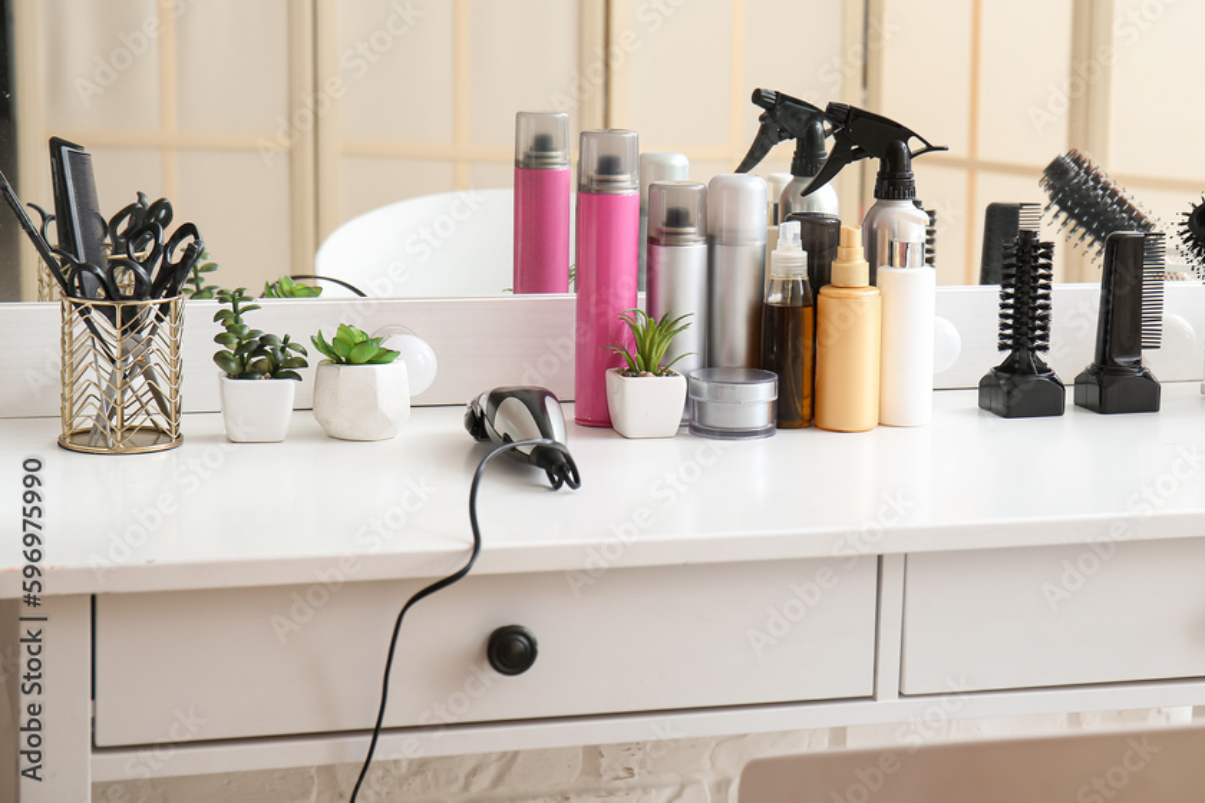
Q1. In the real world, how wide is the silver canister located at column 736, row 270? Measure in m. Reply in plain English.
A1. It's about 0.04 m across.

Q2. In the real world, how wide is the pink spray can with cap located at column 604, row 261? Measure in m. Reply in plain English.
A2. It's about 0.05 m across.

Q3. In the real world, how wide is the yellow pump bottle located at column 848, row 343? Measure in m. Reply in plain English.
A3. It's about 0.05 m across.

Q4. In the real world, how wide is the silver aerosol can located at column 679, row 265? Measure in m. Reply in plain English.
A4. It's about 0.05 m across.

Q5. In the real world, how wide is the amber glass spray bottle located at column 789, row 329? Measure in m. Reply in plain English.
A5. It's about 0.04 m across.

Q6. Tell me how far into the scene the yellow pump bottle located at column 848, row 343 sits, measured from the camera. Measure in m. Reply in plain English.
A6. 1.52 m, roughly.

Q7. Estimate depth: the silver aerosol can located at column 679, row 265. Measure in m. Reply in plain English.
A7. The silver aerosol can located at column 679, row 265 sits about 1.53 m away.

